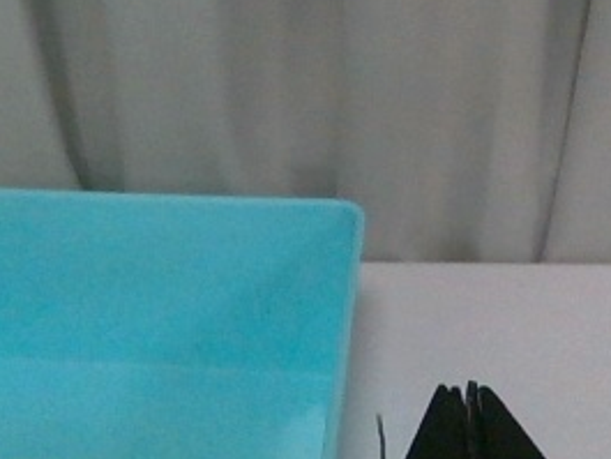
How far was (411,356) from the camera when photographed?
0.500 metres

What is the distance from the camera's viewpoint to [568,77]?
0.501 m

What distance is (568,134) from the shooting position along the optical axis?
51.4cm

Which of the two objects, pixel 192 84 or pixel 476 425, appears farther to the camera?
pixel 192 84

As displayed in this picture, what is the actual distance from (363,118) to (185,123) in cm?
9.8

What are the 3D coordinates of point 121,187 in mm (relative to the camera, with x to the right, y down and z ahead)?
(-109, -25, 556)

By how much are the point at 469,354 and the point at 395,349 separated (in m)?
0.040

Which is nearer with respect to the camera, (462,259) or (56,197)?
(56,197)

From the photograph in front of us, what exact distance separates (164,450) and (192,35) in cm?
20.8

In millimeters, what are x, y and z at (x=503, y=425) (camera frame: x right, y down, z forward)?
(20, 19, 90)

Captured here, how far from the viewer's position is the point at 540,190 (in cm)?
54.5

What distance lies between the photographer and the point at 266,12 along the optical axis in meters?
0.483

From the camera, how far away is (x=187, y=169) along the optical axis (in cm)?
53.4

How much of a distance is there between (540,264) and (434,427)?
50.3 cm

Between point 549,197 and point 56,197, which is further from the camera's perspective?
point 549,197

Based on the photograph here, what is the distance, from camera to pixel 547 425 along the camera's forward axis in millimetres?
456

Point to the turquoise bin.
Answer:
(123, 236)

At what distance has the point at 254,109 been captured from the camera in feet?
1.688
